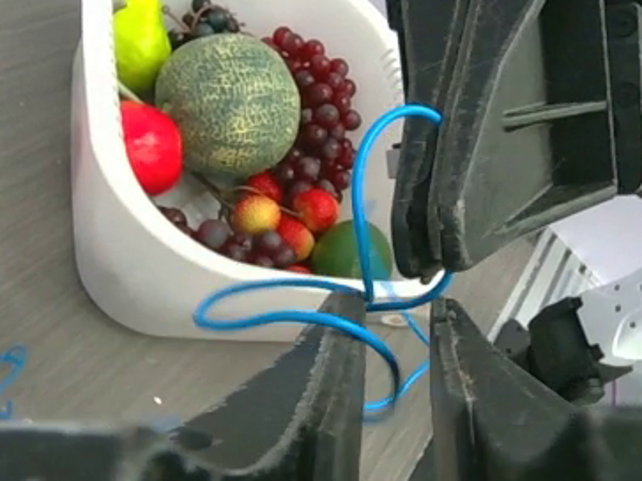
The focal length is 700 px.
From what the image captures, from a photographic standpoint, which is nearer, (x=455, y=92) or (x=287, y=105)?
(x=455, y=92)

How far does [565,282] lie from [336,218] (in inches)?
15.28

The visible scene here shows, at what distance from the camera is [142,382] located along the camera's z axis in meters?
0.506

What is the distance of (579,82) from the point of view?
0.567ft

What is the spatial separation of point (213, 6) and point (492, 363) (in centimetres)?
59.3

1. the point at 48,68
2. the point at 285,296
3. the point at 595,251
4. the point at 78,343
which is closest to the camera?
the point at 285,296

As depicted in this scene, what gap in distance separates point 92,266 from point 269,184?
183 millimetres

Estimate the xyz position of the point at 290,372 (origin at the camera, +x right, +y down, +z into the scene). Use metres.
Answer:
(-0.004, 0.018, 0.098)

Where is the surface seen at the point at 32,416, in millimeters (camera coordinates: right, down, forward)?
(-176, 108, 456)

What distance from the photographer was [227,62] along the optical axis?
548 millimetres

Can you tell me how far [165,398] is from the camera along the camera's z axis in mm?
508

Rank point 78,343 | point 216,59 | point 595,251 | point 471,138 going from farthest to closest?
point 595,251 → point 216,59 → point 78,343 → point 471,138

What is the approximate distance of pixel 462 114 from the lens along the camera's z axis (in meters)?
0.133

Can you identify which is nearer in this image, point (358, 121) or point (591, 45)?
point (591, 45)

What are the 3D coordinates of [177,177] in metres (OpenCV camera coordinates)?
(-0.109, -0.049, 0.551)

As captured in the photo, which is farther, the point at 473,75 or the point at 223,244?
the point at 223,244

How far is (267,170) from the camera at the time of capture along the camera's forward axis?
2.054 feet

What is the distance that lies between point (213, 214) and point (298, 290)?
0.571 feet

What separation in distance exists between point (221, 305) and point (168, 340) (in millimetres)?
90

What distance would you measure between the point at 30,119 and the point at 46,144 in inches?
0.97

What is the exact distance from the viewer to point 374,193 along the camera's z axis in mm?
622

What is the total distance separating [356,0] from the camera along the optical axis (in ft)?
2.154

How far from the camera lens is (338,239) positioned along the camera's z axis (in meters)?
0.558
